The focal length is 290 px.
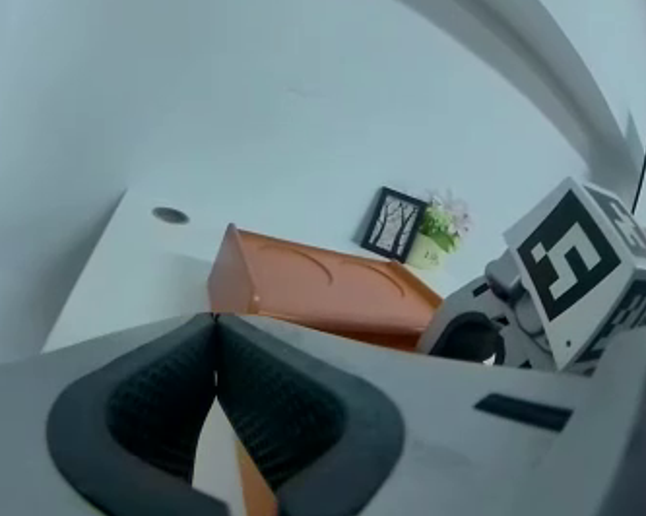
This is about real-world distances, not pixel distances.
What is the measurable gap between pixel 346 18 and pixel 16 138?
0.782 m

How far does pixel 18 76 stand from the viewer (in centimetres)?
28.1

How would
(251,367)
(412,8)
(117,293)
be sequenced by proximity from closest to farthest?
(251,367) < (117,293) < (412,8)

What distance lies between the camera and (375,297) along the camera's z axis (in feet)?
1.187

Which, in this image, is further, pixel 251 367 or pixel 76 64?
pixel 76 64

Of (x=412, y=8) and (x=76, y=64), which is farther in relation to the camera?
(x=412, y=8)

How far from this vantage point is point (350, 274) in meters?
0.386

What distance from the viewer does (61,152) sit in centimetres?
40.1

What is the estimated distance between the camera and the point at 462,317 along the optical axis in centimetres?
24.1

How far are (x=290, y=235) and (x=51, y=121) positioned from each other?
60.8 centimetres

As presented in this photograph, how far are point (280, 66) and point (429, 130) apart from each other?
45.3cm

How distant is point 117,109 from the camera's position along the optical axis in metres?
0.417

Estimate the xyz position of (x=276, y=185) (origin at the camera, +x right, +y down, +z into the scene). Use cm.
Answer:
(-10.0, -16.2, 65.0)

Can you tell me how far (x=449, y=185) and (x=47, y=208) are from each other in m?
1.076

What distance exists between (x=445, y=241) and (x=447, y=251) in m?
0.028

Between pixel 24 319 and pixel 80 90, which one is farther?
pixel 24 319

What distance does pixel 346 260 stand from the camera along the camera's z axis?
1.373ft

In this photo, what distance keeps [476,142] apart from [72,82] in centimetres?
108.9

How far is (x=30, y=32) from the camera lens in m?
0.251

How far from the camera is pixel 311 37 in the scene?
0.521m

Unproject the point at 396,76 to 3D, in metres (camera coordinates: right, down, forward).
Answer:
(0.207, -0.423, 0.655)

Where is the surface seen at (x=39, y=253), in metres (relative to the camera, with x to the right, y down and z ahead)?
(-0.635, 0.033, 0.479)

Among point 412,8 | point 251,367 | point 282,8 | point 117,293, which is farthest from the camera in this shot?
point 412,8
